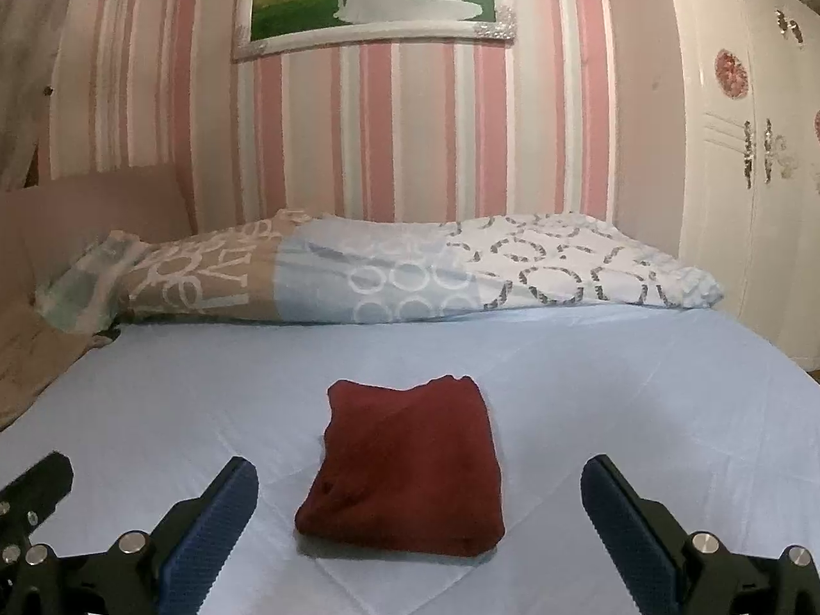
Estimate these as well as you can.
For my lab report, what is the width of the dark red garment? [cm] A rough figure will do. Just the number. 20
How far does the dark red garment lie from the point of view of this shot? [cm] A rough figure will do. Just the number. 40
